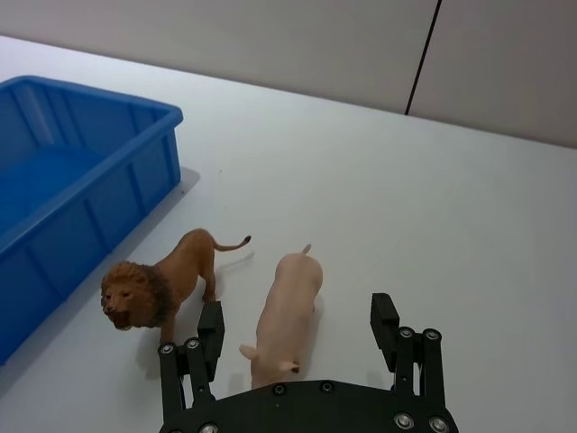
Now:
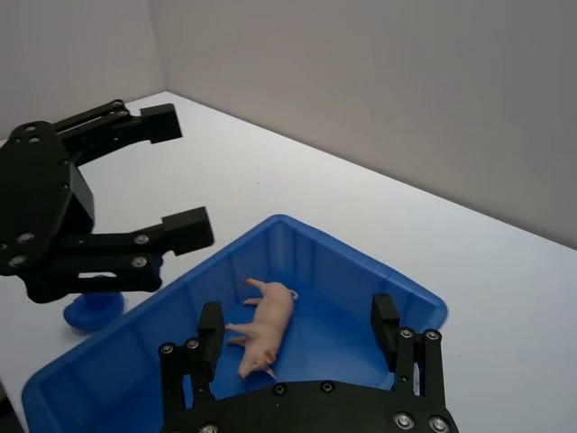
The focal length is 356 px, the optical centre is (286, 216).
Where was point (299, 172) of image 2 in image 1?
[78, 74]
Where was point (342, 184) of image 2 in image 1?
[123, 78]
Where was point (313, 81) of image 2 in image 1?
out of view
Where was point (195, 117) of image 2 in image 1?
out of view
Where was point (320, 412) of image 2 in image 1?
on the gripper
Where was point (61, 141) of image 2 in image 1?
out of view
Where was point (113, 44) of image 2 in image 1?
out of view
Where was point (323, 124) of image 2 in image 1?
[96, 26]
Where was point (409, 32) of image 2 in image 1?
out of view
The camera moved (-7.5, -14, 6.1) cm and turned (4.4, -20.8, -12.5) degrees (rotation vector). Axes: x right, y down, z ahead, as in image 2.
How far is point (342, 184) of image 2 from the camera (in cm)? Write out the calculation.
In image 1: (123, 78)
Lens distortion: small
With the camera's turn undone = (123, 78) rotated by (-4.4, 20.8, 12.5) degrees = (290, 102)
Parallax in y = 102 - 184 = -82 px
Pixels from centre = 102 - 216 = -114 px
Depth = (focal length * move down - pixels from centre * move ahead) / parallax = (356 * (-14) - (-114) * 6.1) / (-82) = (-4984 - (-695.4)) / (-82) = -4288.6 / (-82) = 52.3 cm
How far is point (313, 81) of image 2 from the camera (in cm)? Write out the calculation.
In image 1: out of view, so can't triangulate
Depth: about 54.9 cm
